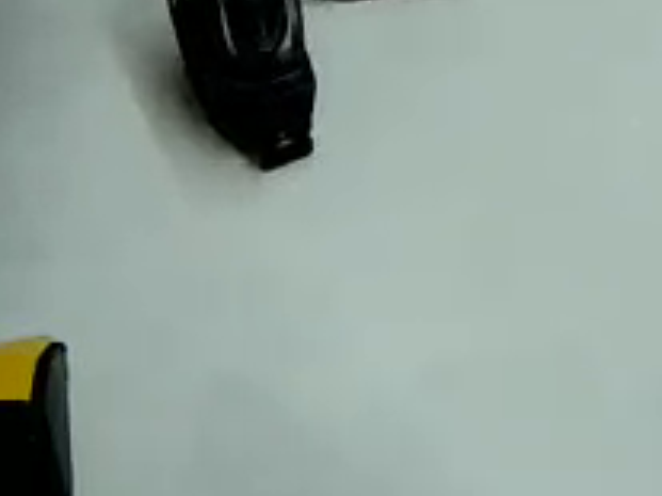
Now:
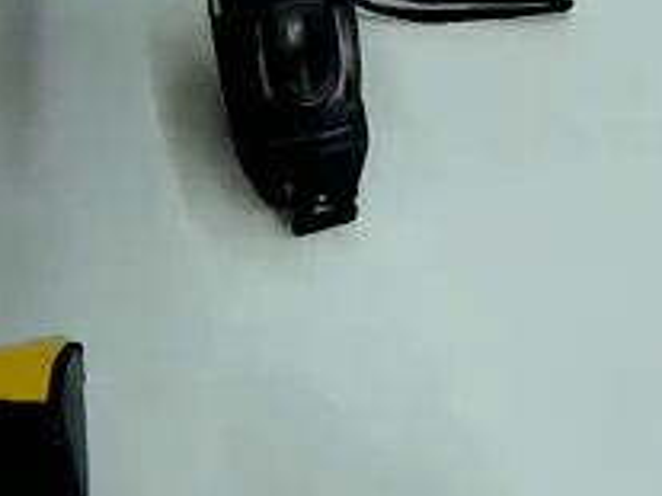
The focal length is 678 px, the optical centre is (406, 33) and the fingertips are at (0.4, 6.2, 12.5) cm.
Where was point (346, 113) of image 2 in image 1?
[296, 60]
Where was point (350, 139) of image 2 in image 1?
[301, 81]
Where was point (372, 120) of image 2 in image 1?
[316, 70]
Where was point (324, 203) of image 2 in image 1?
[285, 138]
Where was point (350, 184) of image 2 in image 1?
[305, 120]
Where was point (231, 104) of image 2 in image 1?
[194, 76]
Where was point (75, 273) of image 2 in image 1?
[67, 245]
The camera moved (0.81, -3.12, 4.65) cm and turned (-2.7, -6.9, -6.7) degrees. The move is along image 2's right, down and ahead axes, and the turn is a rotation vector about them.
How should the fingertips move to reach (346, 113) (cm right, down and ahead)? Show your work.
In image 1: (296, 60)
Lens distortion: small
Corrected for the turn = (296, 60) rotated by (2.7, 6.9, 6.7) degrees = (378, 20)
Shift in y = 20 - 113 = -93 px
Pixels from centre = 20 - 33 = -13 px
Depth = (focal length * move down - pixels from centre * move ahead) / shift = (678 * (-3.12) - (-13) * 4.65) / (-93) = (-2115.36 - (-60.45)) / (-93) = -2054.91 / (-93) = 22.1 cm
Right of the camera = (x - centre x) * depth / focal length = (346 - 406) * 22.1 / 678 = -2.0 cm
Down from the camera = (y - centre y) * depth / focal length = (113 - 33) * 22.1 / 678 = 2.6 cm
Offset = (right, down, depth) - fingertips = (-2.0, 2.6, 22.1) - (0.4, 6.2, 12.5) = (-2.4, -3.6, 9.6) cm
Between the fingers? no
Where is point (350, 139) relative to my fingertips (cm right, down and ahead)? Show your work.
In image 1: (301, 81)
Lens distortion: small
Corrected for the turn = (301, 81) rotated by (2.7, 6.9, 6.7) degrees = (380, 41)
Shift in y = 41 - 139 = -98 px
Pixels from centre = 41 - 33 = 8 px
Depth = (focal length * move down - pixels from centre * move ahead) / shift = (678 * (-3.12) - 8 * 4.65) / (-98) = (-2115.36 - 37.2) / (-98) = -2152.56 / (-98) = 22.0 cm
Right of the camera = (x - centre x) * depth / focal length = (350 - 406) * 22.0 / 678 = -1.8 cm
Down from the camera = (y - centre y) * depth / focal length = (139 - 33) * 22.0 / 678 = 3.4 cm
Offset = (right, down, depth) - fingertips = (-1.8, 3.4, 22.0) - (0.4, 6.2, 12.5) = (-2.2, -2.8, 9.5) cm
Between the fingers? no
